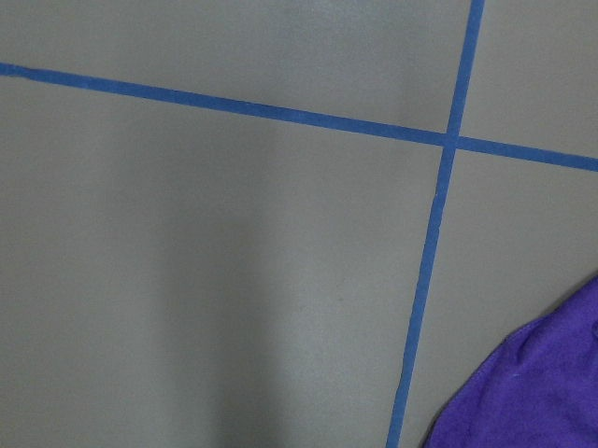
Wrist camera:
Camera distance of the spot at pixel (395, 258)?
about 34.5 centimetres
Find the towel. Give the pixel, then the depth in centimetres.
(533, 393), 35.1 centimetres
the depth at the spot at pixel (277, 399)?
about 35.6 centimetres
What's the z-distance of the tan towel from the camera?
no tan towel in view
